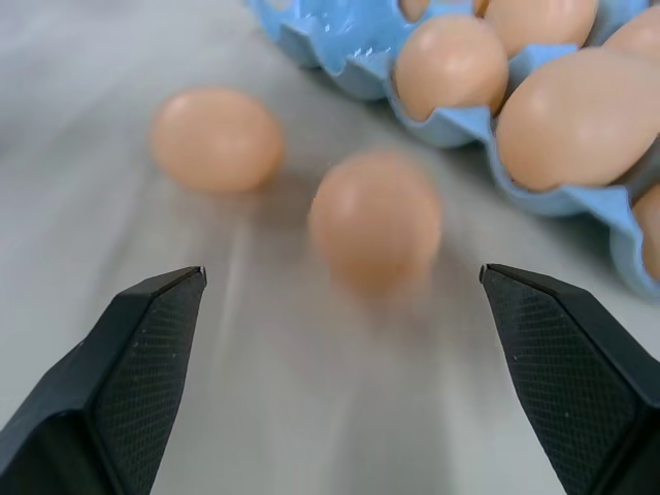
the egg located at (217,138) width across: 47 mm
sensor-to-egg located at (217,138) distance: 136 mm
